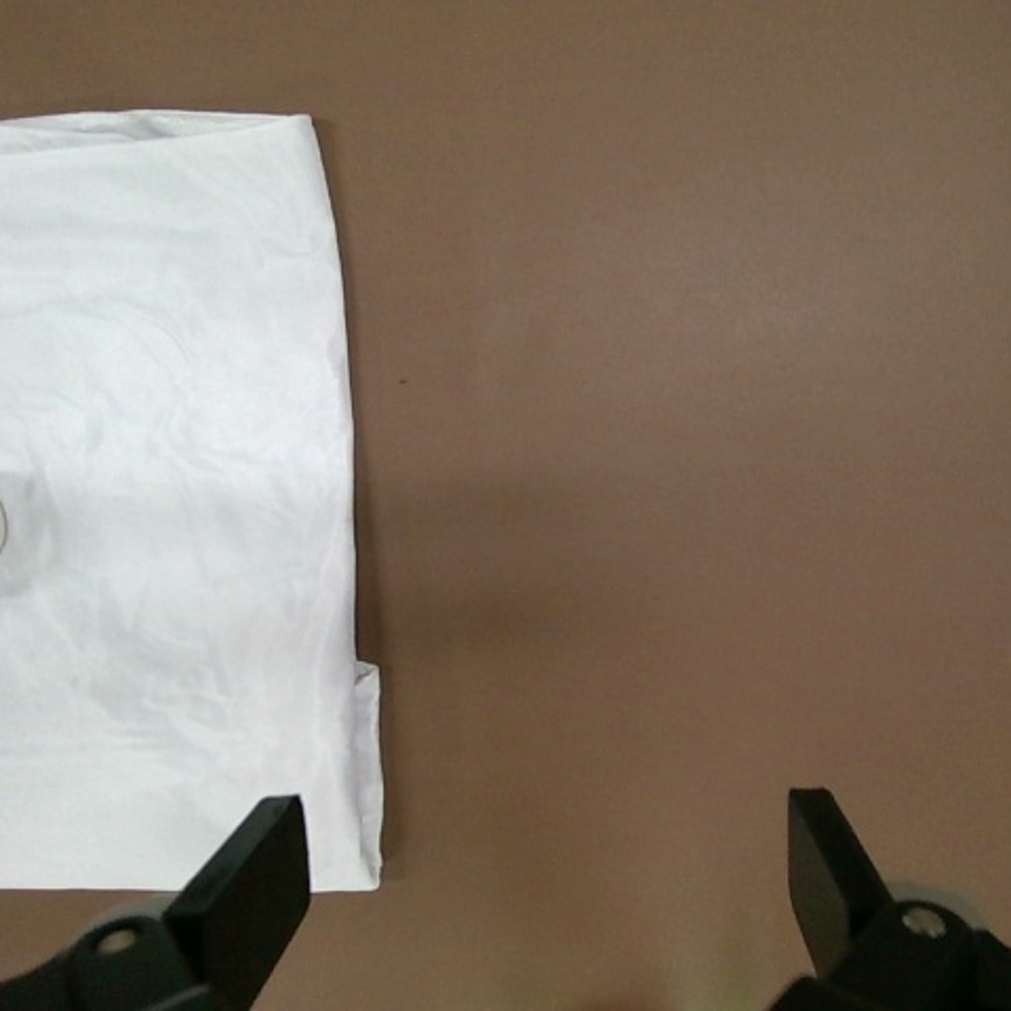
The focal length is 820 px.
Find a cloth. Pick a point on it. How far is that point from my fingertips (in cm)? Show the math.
Where the fingertips would meet: pixel (549, 805), depth ~ 16.4 cm
Cloth: pixel (137, 485), depth ~ 62.0 cm
Forward = object depth - fingertip depth = 62.0 - 16.4 = 45.6 cm
Right of the fingertips ~ -34.6 cm
Down from the fingertips ~ -7.8 cm
Distance = sqrt(forward**2 + right**2 + down**2) = sqrt(45.6**2 + (-34.6)**2 + (-7.8)**2) = 57.8 cm
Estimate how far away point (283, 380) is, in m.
0.609
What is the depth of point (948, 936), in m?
0.100
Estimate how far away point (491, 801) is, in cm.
66.6
